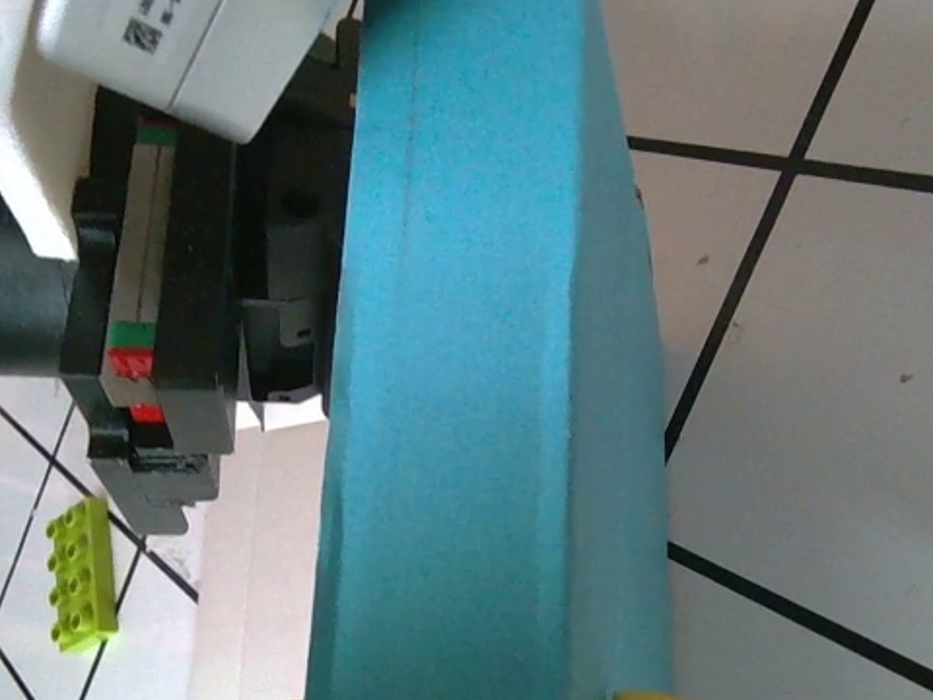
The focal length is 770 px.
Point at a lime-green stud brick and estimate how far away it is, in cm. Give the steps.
Pixel: (84, 594)
Opposite edges: (77, 505), (85, 648)
Size in pixels = sqrt((85 - 77)^2 + (648 - 505)^2) = 143 px
True size: about 6.3 cm
Distance = focal length * true size / size in pixels = 770 * 6.3 / 143 = 33.9 cm
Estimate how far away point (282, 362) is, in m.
0.15
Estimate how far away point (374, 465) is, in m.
0.08
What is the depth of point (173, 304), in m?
0.11
